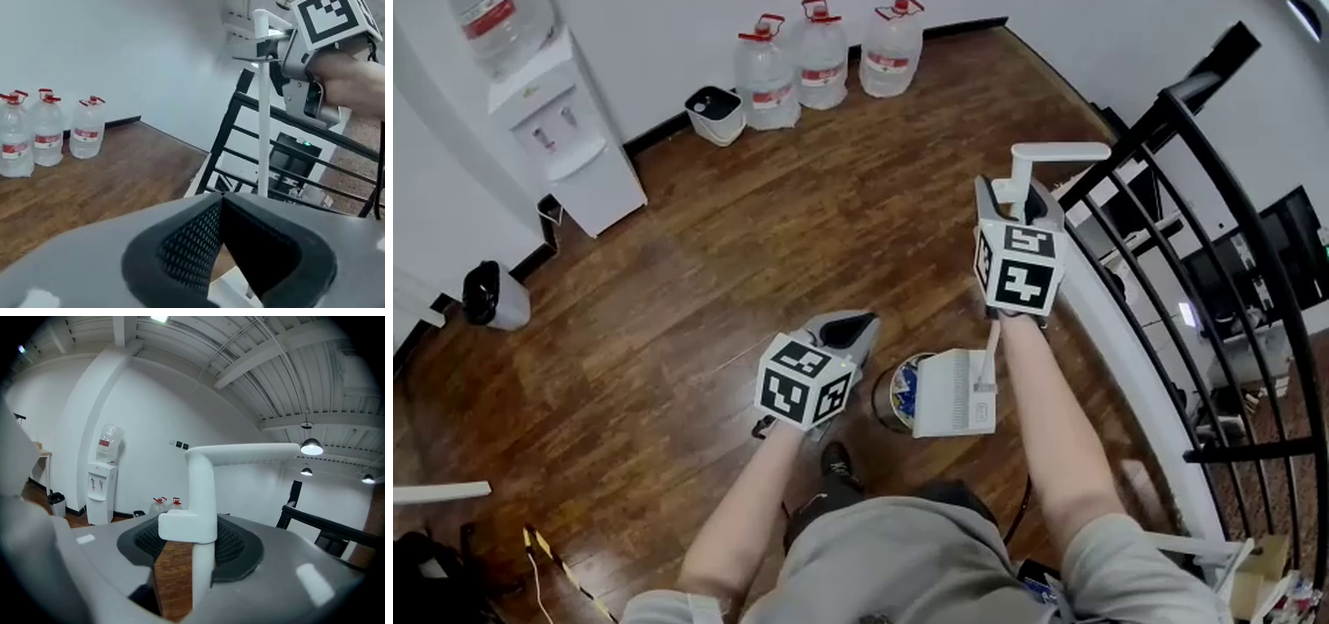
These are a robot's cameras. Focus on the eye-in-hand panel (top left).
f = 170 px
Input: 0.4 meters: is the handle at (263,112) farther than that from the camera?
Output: No.
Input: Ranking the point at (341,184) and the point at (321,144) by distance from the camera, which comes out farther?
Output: The point at (321,144).
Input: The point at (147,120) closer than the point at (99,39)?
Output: No.
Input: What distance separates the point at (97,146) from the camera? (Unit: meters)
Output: 1.56 meters.
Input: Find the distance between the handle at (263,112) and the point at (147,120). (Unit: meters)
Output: 2.92 meters.
